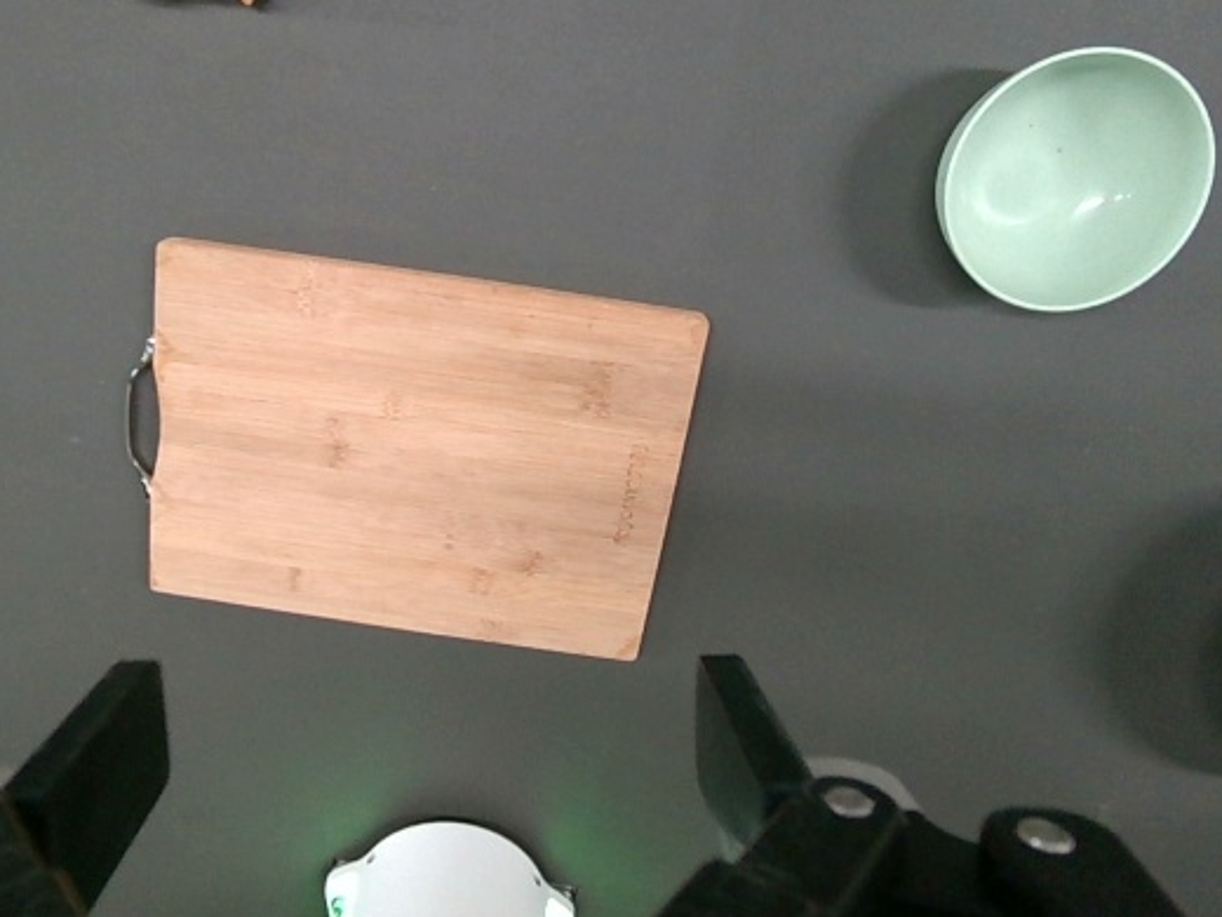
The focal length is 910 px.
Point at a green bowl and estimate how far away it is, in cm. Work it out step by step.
Position in the image: (1077, 172)
Opposite edges: (1024, 72), (1133, 289)
Apparent span = sqrt((1133 - 1024)^2 + (289 - 72)^2) = 243 px
True span: about 13.0 cm
Depth = focal length * true span / apparent span = 910 * 13.0 / 243 = 48.7 cm
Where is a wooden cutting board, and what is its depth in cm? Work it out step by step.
Position in the image: (403, 450)
Opposite edges: (160, 414), (672, 487)
Apparent span = sqrt((672 - 160)^2 + (487 - 414)^2) = 517 px
True span: about 32.4 cm
Depth = focal length * true span / apparent span = 910 * 32.4 / 517 = 57.0 cm
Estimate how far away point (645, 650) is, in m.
0.618
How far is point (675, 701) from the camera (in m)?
0.629
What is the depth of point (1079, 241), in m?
0.507
